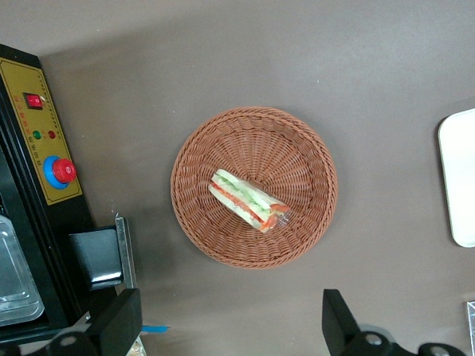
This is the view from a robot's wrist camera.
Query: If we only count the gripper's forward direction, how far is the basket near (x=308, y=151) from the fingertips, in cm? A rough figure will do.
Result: Roughly 40 cm
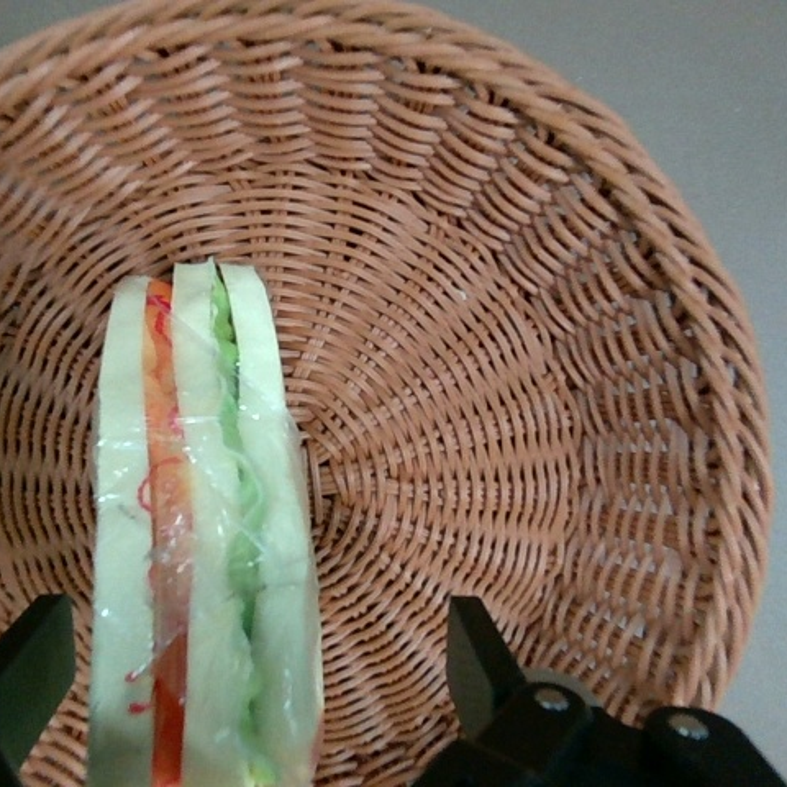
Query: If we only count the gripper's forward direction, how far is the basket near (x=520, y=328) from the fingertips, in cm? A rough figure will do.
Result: Roughly 7 cm
